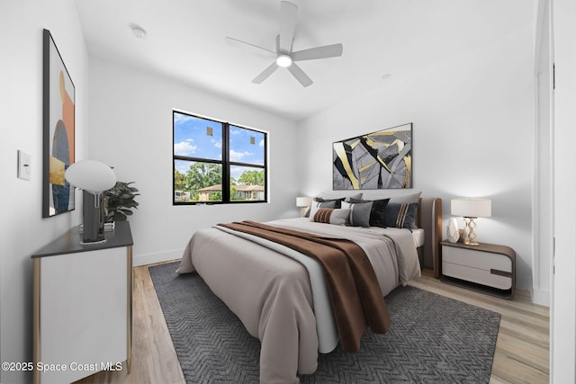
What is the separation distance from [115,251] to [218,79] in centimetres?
288

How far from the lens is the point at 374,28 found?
2.23 m

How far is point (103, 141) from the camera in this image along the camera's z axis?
2.82m

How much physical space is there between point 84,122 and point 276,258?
2.70 metres

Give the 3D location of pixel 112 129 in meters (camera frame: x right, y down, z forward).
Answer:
(-2.34, -0.83, 2.88)

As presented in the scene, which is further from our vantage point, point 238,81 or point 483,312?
point 238,81

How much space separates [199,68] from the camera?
2943 mm

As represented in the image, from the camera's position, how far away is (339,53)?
7.18ft

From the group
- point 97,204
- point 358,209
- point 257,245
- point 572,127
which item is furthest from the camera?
point 358,209

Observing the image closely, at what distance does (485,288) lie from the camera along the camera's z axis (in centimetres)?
226

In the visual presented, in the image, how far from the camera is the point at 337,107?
4156mm

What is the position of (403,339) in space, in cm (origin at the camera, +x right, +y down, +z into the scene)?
(81, 103, 151)

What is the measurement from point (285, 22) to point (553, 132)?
1.96 metres

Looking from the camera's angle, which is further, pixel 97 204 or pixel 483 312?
pixel 483 312

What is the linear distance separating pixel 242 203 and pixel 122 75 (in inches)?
102

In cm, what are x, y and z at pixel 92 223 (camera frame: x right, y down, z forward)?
(-109, 18, 121)

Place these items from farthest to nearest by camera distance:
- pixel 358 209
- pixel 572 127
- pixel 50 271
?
pixel 358 209 > pixel 50 271 > pixel 572 127

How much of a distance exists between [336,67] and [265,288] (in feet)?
9.54

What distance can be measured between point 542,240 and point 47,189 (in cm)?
380

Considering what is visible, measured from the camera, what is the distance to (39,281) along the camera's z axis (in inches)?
37.7

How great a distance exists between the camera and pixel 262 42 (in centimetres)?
246

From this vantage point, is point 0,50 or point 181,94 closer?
point 0,50

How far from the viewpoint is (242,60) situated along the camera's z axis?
2.76m
